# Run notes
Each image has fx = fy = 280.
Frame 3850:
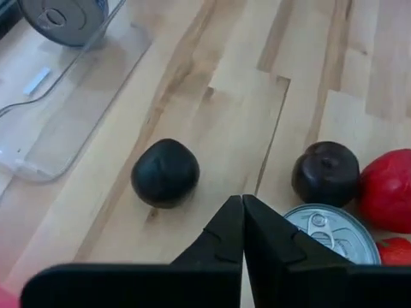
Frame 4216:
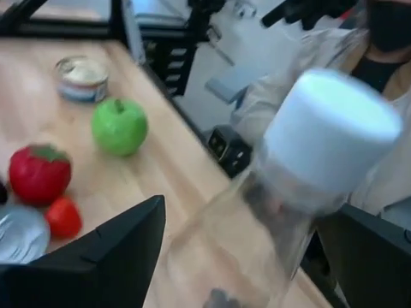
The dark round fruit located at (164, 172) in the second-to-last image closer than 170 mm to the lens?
no
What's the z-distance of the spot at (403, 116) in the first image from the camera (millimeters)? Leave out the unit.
294
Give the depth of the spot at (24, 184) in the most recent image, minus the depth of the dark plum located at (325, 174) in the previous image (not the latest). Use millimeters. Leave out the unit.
87
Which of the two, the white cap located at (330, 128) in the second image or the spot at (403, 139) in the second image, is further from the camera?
spot at (403, 139) in the second image
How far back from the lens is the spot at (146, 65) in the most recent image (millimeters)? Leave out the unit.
645
